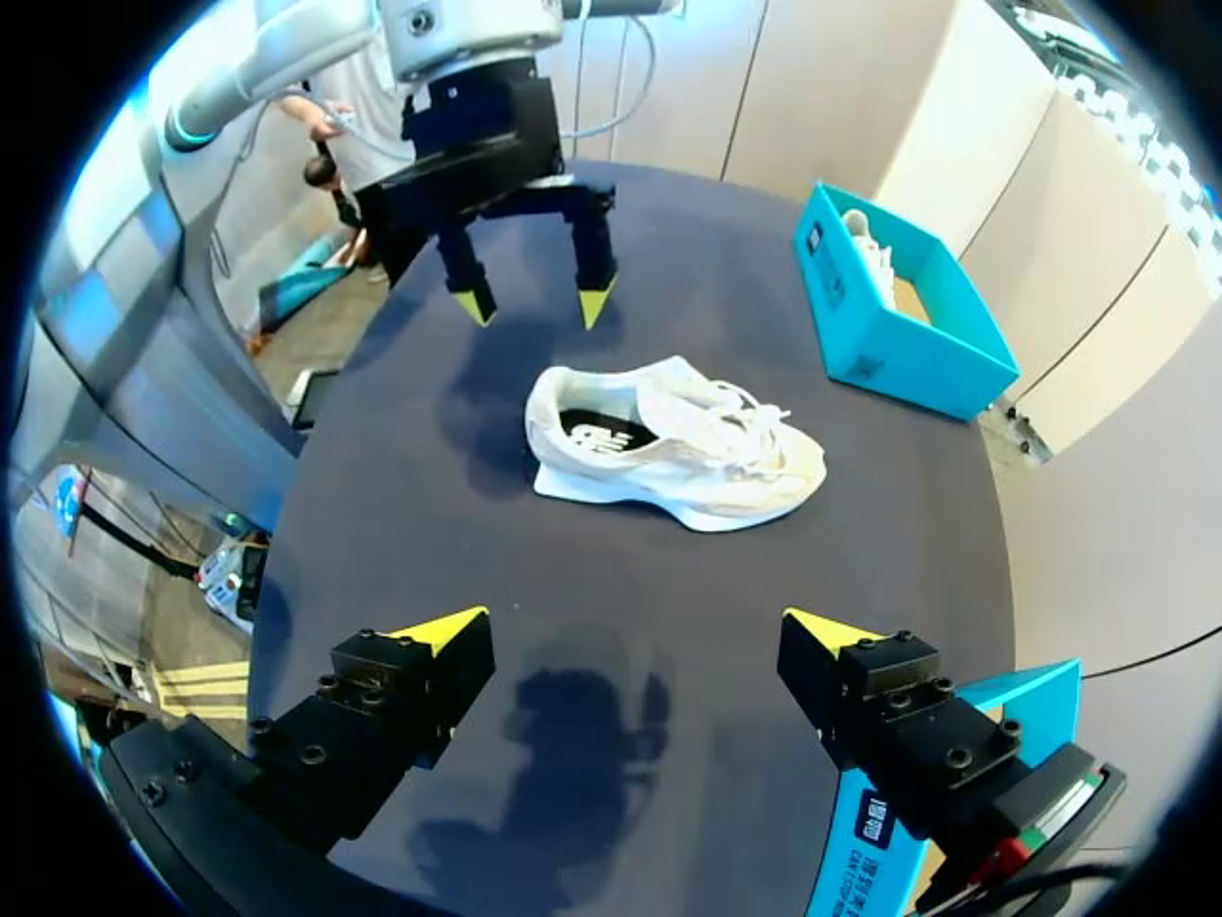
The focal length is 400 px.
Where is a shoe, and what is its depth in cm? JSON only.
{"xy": [669, 438], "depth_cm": 29.7}
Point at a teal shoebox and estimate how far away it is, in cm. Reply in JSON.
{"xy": [936, 352], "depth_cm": 39.5}
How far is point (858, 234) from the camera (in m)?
0.53
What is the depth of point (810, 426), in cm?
44.9
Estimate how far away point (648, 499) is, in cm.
35.7
